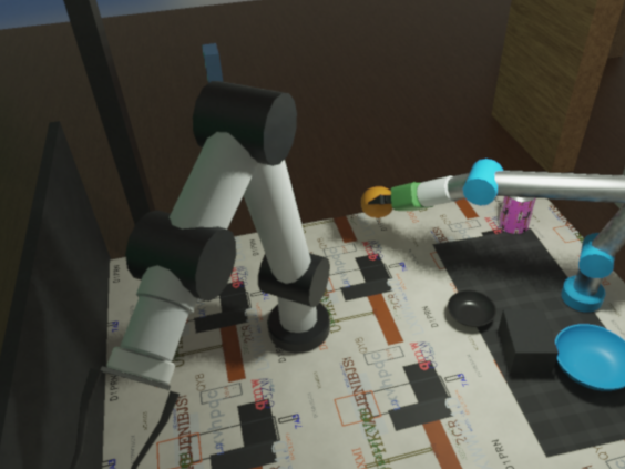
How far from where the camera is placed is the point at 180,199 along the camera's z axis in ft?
2.549

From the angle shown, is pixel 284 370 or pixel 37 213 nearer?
pixel 37 213

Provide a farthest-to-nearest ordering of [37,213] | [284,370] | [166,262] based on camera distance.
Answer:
1. [284,370]
2. [37,213]
3. [166,262]

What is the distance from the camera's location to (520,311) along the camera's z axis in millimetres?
1159

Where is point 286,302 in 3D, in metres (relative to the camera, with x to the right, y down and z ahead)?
(-0.051, 0.132, 1.129)

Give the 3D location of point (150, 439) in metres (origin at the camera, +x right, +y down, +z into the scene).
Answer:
(-0.197, 0.249, 0.709)

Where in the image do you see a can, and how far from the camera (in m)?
[515, 214], 1.390 m

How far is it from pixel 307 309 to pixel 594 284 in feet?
1.980

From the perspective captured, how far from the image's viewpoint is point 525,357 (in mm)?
1089

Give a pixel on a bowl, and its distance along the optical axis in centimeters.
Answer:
(471, 308), 124.8 centimeters

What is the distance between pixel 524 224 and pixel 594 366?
1.332 ft

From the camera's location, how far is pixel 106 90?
6.440ft

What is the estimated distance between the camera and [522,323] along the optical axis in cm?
113.5

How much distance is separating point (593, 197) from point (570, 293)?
25.9 cm

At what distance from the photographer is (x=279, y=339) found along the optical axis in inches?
46.23

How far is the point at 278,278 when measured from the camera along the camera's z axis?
1.081 meters

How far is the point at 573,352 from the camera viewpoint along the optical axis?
1.149 meters

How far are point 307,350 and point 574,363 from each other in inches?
20.86
